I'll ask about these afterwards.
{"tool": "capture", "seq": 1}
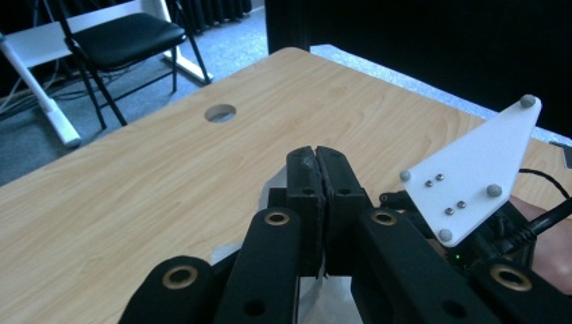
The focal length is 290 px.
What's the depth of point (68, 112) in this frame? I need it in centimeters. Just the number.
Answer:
150.9
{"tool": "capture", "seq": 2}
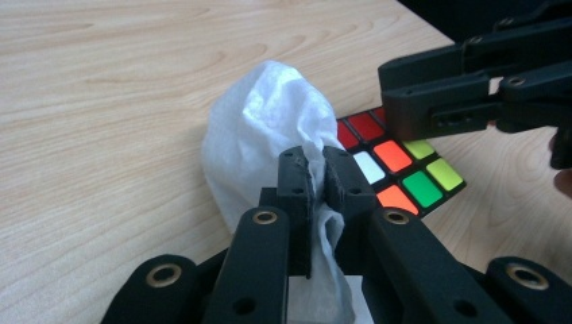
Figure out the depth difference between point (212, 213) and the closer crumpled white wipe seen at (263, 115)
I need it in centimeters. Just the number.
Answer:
5.3
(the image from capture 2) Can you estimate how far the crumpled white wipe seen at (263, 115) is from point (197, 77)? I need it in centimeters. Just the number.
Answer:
13.1
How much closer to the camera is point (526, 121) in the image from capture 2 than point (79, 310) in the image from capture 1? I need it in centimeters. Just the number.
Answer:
15.3
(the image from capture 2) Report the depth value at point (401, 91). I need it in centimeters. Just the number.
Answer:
12.4
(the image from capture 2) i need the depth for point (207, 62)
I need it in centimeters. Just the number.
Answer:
22.0
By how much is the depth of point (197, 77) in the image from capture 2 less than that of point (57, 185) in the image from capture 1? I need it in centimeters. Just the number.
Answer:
15.7
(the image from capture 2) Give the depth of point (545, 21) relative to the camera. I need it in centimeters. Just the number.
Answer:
13.9
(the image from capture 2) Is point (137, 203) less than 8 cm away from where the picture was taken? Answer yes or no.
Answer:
no
